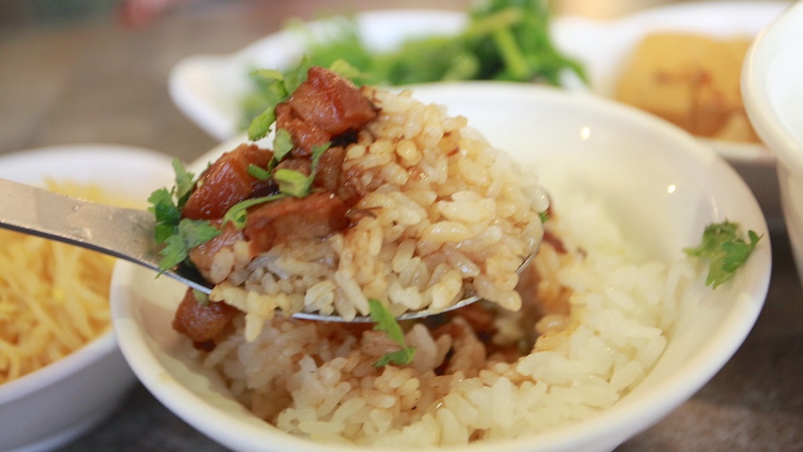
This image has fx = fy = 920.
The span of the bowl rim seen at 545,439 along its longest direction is 113 mm.
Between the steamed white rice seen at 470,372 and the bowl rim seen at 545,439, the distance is 44 mm.
